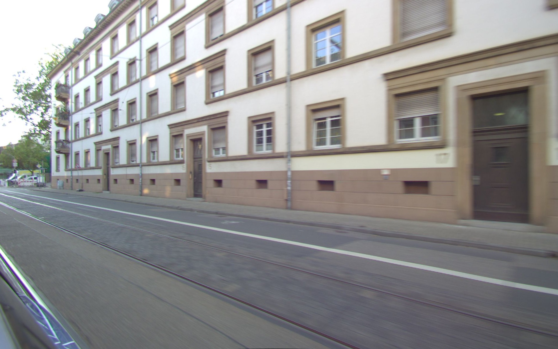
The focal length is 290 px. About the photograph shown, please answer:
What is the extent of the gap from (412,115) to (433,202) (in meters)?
2.78

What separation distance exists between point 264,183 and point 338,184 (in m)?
4.11

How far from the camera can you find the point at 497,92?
314 inches

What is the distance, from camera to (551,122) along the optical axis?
7.09m

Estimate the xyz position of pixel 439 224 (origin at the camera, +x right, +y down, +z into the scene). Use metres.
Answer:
(4.84, 1.46, 8.53)

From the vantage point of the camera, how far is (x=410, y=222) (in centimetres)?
904

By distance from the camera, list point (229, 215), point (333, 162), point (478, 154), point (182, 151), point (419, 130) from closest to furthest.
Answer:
point (478, 154)
point (419, 130)
point (333, 162)
point (229, 215)
point (182, 151)

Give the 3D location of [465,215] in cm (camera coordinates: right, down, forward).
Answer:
(544, 116, 826)

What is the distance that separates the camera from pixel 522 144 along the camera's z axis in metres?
7.69

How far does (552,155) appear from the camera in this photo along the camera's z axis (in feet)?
23.3

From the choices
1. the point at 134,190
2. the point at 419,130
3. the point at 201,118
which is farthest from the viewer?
the point at 134,190

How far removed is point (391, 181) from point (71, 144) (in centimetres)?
3684

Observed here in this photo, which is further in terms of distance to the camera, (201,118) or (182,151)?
(182,151)

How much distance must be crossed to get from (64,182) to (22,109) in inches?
583

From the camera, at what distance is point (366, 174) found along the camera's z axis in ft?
33.6

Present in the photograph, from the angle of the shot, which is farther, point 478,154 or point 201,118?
point 201,118

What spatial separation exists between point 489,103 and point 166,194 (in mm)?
17626

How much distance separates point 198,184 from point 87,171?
64.1 feet

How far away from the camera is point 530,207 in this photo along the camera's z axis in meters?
7.57

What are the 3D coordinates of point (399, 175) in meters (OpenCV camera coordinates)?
(4.07, 0.07, 9.48)

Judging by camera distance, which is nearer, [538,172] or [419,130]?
[538,172]

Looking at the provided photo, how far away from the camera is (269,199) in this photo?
13.2 meters

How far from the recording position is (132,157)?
922 inches
